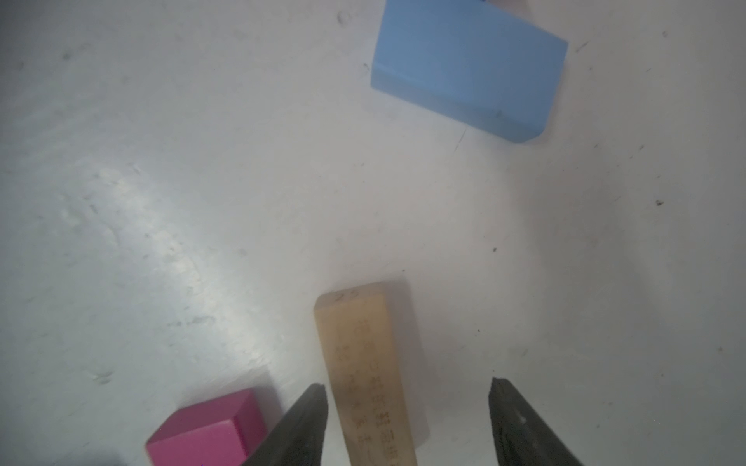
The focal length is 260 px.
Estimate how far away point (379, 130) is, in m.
0.094
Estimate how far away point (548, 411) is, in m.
0.124
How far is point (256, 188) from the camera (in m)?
0.091
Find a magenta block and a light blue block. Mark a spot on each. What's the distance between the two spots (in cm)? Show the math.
Magenta block: at (213, 432), depth ~ 8.9 cm
Light blue block: at (462, 59), depth ~ 8.0 cm
Gap in the image plane ~ 13.9 cm
Depth gap = 8.9 - 8.0 = 0.9 cm
Distance = sqrt(gap in the image plane**2 + depth gap**2) = sqrt(13.9**2 + 0.9**2) = 13.9 cm
